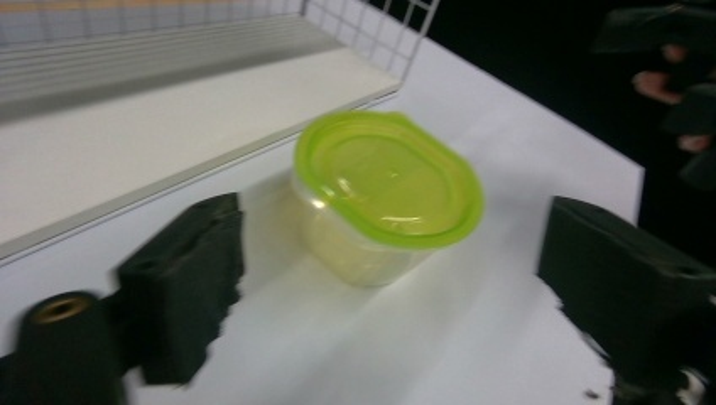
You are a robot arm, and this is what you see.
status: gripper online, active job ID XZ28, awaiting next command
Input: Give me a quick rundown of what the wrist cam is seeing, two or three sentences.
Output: A small translucent container with a green lid sits on a white surface, between two dark gripper fingers. Behind it is a white shelf or tray-like structure with a wire grid along its back and side. The background at the upper right is mostly dark, and the image is a bit blurry.
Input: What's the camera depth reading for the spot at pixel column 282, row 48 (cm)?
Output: 36.0 cm
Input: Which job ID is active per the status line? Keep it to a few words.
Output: XZ28
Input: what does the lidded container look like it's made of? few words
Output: Translucent plastic
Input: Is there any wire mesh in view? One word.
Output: Yes
